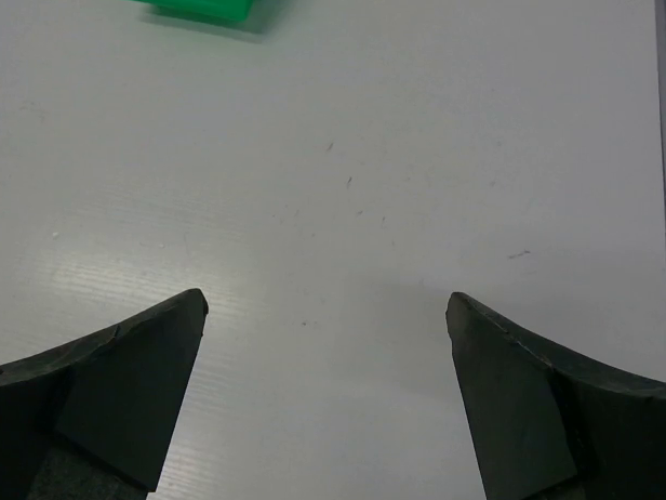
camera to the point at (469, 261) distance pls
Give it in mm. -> approx. 336 millimetres
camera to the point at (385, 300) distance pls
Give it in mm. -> approx. 327 millimetres
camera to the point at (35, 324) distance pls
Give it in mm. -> approx. 321 millimetres
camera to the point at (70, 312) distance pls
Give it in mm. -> approx. 324 millimetres
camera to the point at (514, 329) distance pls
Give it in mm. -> approx. 105 millimetres
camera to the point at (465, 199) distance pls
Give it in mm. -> approx. 351 millimetres
